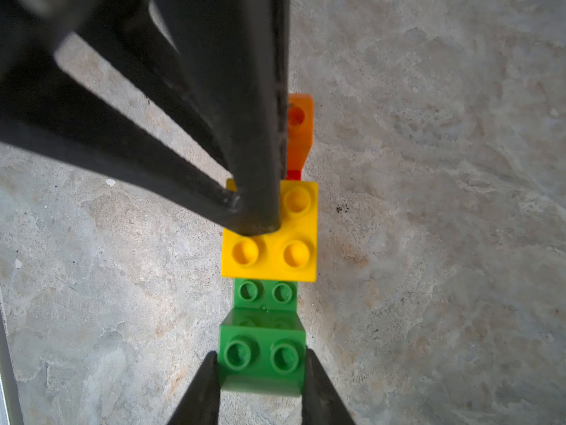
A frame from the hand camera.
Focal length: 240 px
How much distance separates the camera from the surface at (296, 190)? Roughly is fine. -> Around 4 in.
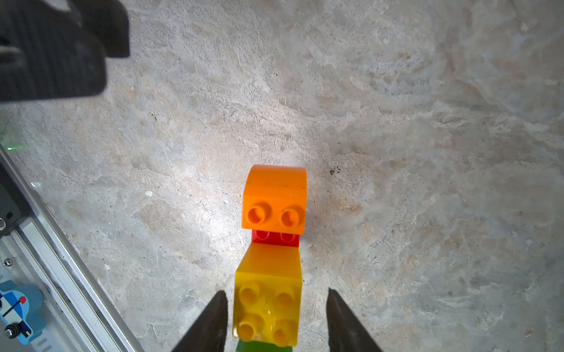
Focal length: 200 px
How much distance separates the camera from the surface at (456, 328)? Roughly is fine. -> Around 9 in.
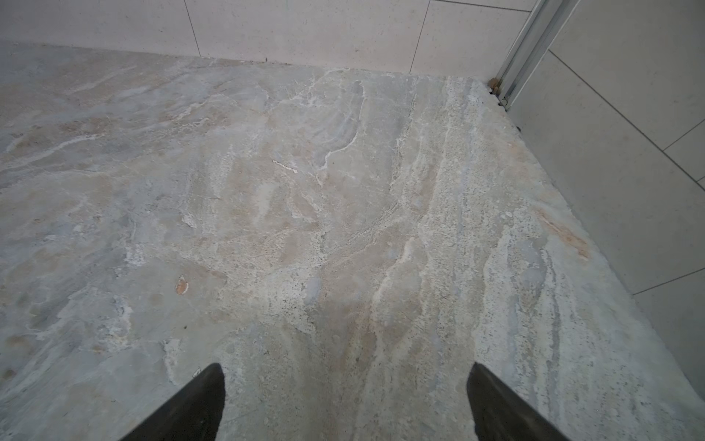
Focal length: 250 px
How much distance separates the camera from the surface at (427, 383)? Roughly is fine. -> Around 6 in.
